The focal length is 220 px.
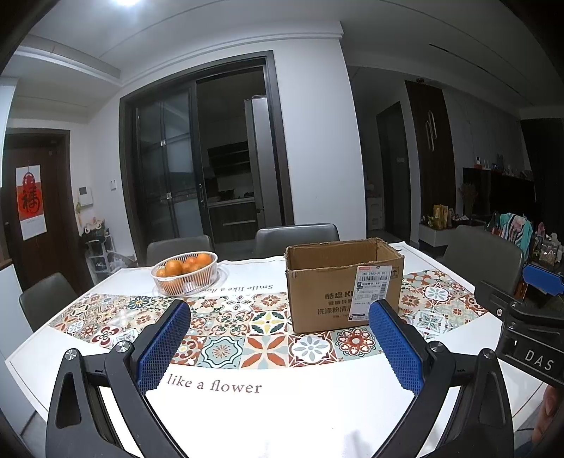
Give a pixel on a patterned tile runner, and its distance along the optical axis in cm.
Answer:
(225, 316), 51.8 cm

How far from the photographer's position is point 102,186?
163.2cm

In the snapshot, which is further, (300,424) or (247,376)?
(247,376)

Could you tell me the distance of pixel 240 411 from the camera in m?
0.25

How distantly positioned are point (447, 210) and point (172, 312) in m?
2.85

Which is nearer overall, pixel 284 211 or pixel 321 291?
pixel 321 291

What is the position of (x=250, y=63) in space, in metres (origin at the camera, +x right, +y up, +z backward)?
(-0.250, 1.496, -1.381)

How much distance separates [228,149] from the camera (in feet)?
11.46

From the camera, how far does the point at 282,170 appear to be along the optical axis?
159.8cm

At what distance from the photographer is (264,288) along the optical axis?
647 mm

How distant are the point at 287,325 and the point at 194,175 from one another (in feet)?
5.44

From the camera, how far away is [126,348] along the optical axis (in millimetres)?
65

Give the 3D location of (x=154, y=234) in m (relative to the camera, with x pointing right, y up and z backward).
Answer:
(-1.239, 0.055, -1.891)

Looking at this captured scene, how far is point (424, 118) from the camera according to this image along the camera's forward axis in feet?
6.59

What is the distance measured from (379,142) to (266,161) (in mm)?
2654

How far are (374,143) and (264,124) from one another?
2610mm

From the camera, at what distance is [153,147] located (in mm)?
1653

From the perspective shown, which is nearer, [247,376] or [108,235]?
[247,376]
